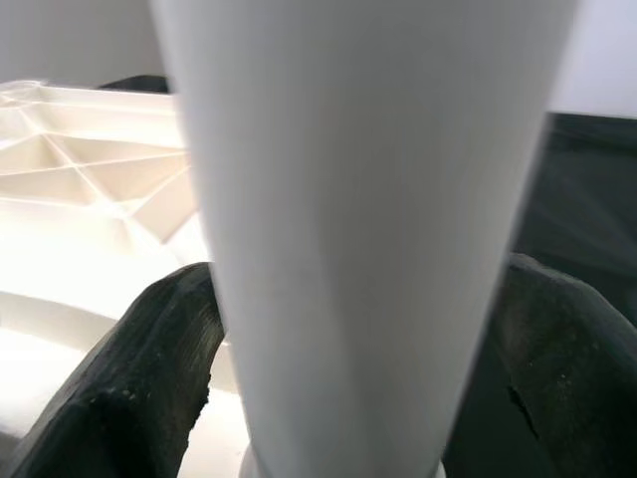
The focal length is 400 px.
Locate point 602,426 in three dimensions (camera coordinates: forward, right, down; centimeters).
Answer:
(5.8, 4.1, 2.8)

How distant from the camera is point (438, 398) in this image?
0.248 ft

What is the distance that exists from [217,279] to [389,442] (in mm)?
39

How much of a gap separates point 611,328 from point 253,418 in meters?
0.065

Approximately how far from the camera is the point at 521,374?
0.075 m

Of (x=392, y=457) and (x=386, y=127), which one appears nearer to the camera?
(x=386, y=127)

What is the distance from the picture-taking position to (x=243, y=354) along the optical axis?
7.0cm

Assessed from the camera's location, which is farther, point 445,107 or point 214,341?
point 214,341

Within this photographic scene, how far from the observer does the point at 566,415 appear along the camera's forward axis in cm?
6.3

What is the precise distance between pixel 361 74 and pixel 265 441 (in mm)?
66

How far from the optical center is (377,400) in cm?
5.9

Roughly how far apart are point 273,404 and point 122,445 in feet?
0.076

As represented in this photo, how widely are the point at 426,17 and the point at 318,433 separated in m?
0.061

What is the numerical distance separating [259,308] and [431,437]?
0.052m

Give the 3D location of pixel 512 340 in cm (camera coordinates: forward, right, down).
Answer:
(7.8, 3.8, 2.1)

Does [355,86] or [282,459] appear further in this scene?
[282,459]

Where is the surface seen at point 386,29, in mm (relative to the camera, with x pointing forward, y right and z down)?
(39, 7, -20)

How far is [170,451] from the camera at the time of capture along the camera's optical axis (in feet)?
0.203

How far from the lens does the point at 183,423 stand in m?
0.066

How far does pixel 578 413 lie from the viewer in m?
0.062

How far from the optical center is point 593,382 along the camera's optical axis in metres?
0.061
